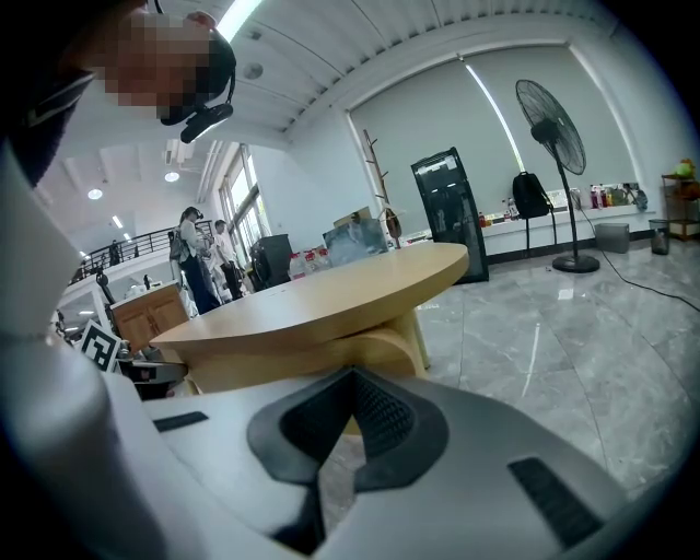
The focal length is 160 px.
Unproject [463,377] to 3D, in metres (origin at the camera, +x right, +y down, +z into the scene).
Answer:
(0.371, 0.317, 0.446)

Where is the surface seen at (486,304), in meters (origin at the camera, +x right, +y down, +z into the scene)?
(0.791, 0.127, 0.814)

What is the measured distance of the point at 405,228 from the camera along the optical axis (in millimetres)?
2049

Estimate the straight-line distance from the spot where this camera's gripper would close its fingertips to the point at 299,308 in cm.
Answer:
5.7

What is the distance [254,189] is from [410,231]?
13.948 ft

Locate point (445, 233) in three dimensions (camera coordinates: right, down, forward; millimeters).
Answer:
(757, -401, 1202)

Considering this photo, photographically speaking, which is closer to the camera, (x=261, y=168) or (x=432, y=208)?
(x=432, y=208)

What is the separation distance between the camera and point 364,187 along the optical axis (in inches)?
78.08

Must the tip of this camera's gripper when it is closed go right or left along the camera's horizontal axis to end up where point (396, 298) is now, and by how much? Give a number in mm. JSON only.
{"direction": "right", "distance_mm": 34}

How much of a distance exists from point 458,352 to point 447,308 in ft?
1.416

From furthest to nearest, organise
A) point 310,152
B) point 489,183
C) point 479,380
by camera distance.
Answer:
1. point 310,152
2. point 489,183
3. point 479,380

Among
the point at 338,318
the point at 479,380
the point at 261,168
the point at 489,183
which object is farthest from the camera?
the point at 261,168

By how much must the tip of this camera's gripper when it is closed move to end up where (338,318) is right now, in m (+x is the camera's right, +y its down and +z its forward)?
(-0.001, -0.032, -0.012)

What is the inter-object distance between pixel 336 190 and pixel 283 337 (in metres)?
2.529

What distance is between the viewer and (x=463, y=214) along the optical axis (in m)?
1.075

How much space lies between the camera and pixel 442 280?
4.38 inches

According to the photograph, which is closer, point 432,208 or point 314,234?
point 432,208

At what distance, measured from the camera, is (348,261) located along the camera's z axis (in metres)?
1.789

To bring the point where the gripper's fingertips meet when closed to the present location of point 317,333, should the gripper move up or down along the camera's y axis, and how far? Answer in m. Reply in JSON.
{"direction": "up", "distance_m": 0.023}

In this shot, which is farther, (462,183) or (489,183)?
(489,183)

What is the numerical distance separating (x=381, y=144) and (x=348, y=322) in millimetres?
2564

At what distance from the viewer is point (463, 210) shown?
1065 mm

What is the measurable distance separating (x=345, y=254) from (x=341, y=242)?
0.136 m

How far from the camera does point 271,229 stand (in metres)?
3.305

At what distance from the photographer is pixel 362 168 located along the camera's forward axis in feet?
6.269

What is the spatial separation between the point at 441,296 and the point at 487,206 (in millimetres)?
1293

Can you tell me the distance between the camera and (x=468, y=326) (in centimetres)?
70.0
